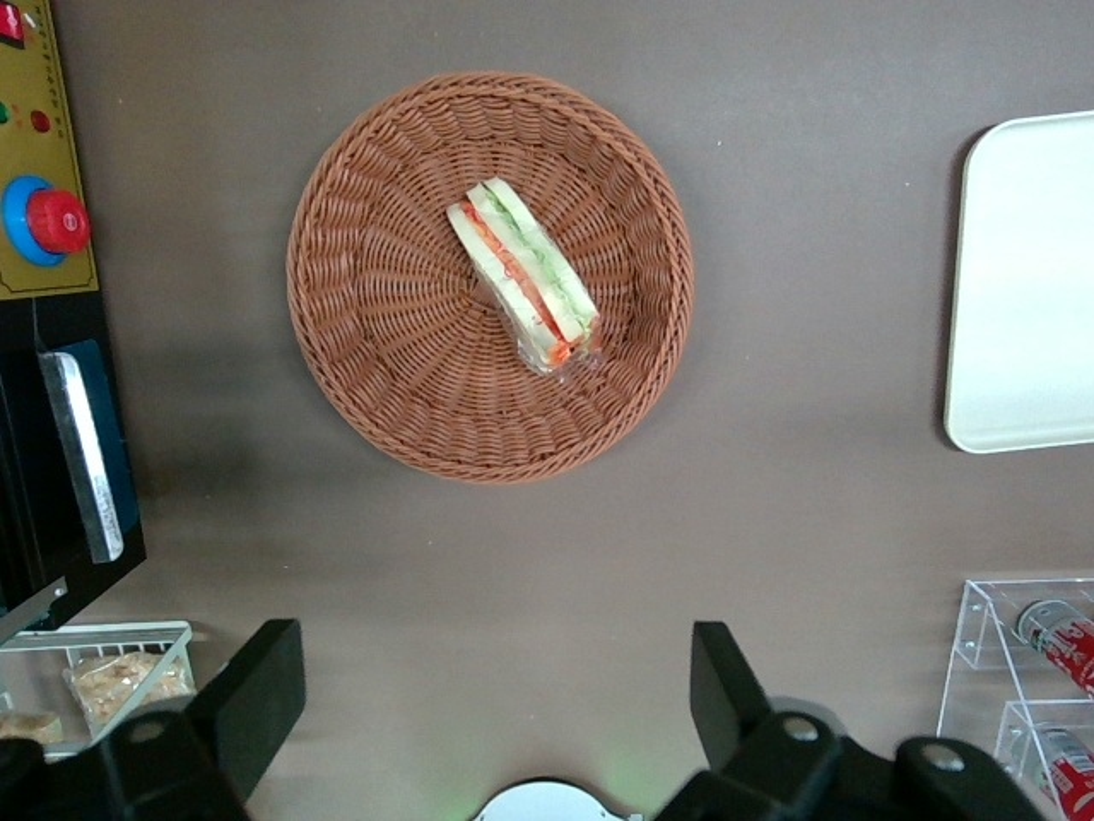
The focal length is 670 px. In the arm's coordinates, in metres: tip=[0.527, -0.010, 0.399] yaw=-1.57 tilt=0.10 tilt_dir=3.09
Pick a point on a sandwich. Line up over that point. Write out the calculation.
Sandwich: pixel (525, 276)
Where the gripper would land: (536, 354)
Error right in the picture: about -0.004 m
Error up in the picture: about 0.068 m
Picture right, in the arm's axes = (cos(yaw), sin(yaw)) = (cos(-1.57), sin(-1.57)) = (0.001, -1.000)
Picture up, in the arm's axes = (-sin(yaw), cos(yaw)) = (1.000, 0.001)
Move = error right * picture right + error up * picture up = -0.004 * (0.001, -1.000) + 0.068 * (1.000, 0.001) = (0.068, 0.004) m
Goal = tip + move = (0.527, -0.010) + (0.068, 0.004) = (0.595, -0.006) m
Length of the move = sqrt(0.068^2 + 0.004^2) = 0.068 m
Lined up to begin with (within 0.02 m)? 0.068 >= 0.02, so no
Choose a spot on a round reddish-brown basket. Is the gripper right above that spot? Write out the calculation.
Round reddish-brown basket: pixel (376, 344)
Where the gripper would land: (536, 354)
Error right in the picture: about -0.127 m
Error up in the picture: about 0.010 m
Picture right, in the arm's axes = (cos(yaw), sin(yaw)) = (cos(-1.57), sin(-1.57)) = (0.001, -1.000)
Picture up, in the arm's axes = (-sin(yaw), cos(yaw)) = (1.000, 0.001)
Move = error right * picture right + error up * picture up = -0.127 * (0.001, -1.000) + 0.010 * (1.000, 0.001) = (0.010, 0.127) m
Goal = tip + move = (0.527, -0.010) + (0.010, 0.127) = (0.537, 0.117) m
Length of the move = sqrt(0.010^2 + 0.127^2) = 0.127 m
Lined up (within 0.02 m)? 0.127 >= 0.02, so no
